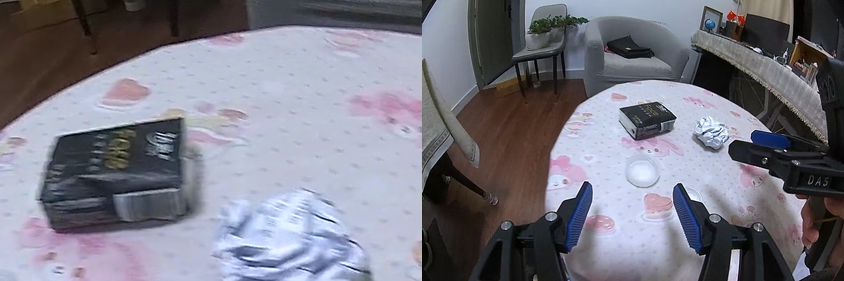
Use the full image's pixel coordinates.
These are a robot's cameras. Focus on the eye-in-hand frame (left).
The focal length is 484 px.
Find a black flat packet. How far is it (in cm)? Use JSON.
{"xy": [117, 176], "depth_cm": 22.2}
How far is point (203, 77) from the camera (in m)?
0.312
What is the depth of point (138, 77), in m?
0.325
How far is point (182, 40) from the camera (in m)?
1.408
